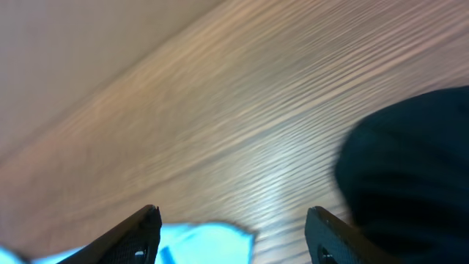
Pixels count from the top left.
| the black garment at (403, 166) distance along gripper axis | 4 inches |
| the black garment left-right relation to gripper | right |
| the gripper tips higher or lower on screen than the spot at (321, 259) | higher |
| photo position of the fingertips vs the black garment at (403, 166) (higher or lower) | lower |
